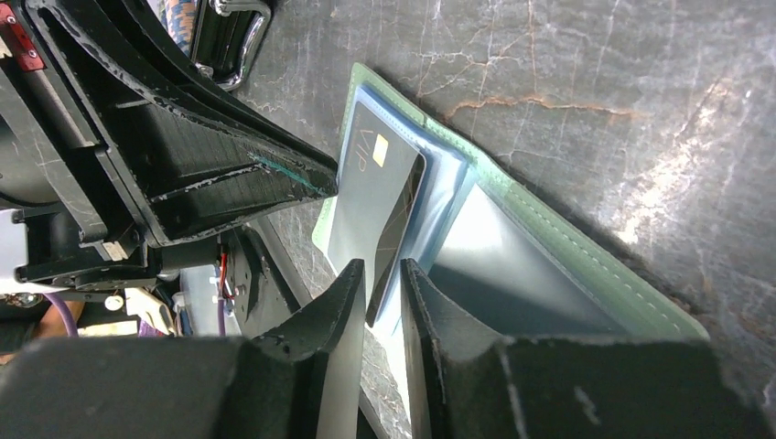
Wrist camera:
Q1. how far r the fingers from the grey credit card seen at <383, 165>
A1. 3.9 centimeters

